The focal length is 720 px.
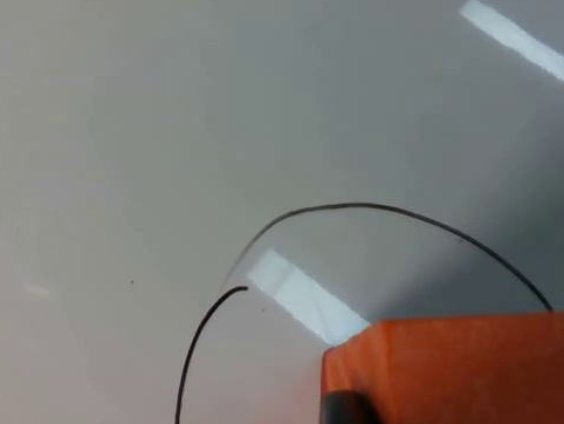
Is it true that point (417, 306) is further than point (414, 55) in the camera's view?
No

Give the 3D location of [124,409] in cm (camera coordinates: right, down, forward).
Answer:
(-4.5, 5.6, 20.2)

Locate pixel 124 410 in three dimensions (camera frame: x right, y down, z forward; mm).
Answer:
(-45, 57, 202)

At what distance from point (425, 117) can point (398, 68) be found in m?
0.020

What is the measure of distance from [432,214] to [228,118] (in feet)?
0.240

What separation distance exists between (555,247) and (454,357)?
139 mm

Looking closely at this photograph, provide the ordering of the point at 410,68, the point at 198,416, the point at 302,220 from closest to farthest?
the point at 198,416 < the point at 302,220 < the point at 410,68

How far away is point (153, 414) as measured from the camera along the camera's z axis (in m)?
0.203

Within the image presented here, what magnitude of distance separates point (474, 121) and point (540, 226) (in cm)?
4.1

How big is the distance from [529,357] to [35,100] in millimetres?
174

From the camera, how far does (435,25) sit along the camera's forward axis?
0.845 ft

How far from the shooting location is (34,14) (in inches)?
9.38

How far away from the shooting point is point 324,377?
0.198 m

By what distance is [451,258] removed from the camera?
230 mm

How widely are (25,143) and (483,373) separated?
0.540ft

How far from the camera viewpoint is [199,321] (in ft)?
0.698

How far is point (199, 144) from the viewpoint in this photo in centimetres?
23.1

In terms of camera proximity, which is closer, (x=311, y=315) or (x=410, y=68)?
(x=311, y=315)

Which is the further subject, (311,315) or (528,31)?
(528,31)

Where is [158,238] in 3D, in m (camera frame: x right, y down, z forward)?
(-0.038, 0.008, 0.219)

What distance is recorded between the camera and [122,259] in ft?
0.708

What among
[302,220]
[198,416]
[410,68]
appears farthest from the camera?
[410,68]

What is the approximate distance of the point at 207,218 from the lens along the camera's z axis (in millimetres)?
223
